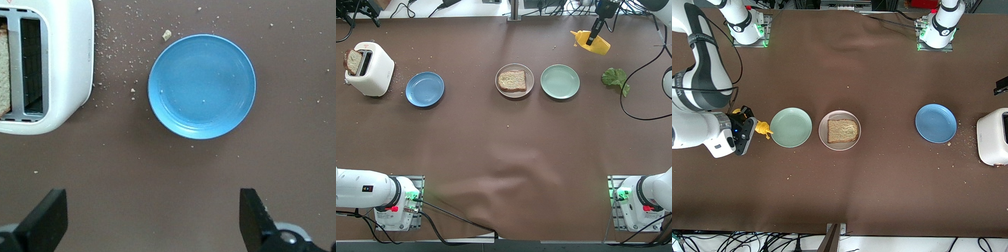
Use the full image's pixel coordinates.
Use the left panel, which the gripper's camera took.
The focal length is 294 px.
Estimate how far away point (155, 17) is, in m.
0.53
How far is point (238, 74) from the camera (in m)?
0.55
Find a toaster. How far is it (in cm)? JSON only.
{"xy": [63, 44], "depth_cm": 37.9}
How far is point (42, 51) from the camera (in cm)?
37.6
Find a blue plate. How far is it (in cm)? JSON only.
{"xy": [203, 87], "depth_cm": 55.4}
